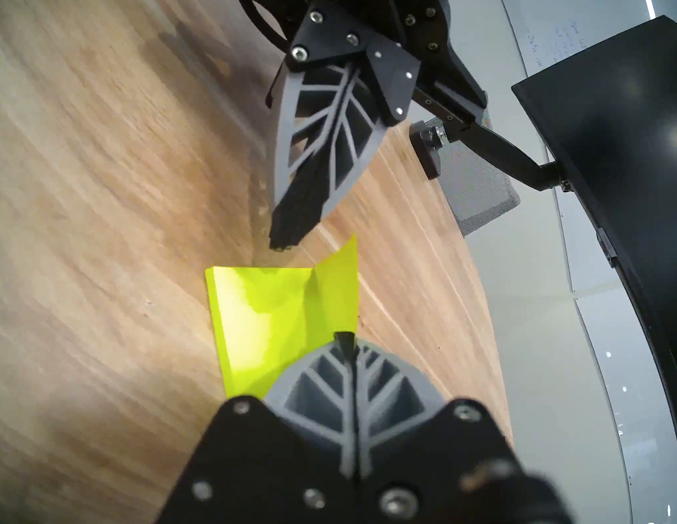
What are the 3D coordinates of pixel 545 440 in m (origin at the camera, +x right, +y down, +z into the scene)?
(1.442, 1.264, 1.993)

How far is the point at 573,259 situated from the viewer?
224.4cm

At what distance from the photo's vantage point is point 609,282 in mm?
2289

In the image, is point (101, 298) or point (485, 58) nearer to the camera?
point (101, 298)

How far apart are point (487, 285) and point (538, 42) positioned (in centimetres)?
182.5

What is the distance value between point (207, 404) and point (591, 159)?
1.746 feet

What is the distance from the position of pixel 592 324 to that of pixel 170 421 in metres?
3.026

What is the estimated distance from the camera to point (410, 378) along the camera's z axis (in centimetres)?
8.4

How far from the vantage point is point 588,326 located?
2281 mm

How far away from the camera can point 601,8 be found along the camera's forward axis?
3.836 feet

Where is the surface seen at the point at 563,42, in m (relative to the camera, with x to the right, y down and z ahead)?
(1.134, -1.119, 1.348)

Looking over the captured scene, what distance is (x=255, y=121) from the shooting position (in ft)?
0.553

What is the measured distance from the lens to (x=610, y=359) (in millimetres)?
2081

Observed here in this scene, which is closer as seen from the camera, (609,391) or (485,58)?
(485,58)

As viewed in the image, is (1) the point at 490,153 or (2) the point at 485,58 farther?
(2) the point at 485,58

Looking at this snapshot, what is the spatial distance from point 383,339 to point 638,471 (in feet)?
9.087

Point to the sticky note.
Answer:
(338, 288)

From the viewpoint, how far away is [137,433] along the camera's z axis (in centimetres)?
8.0
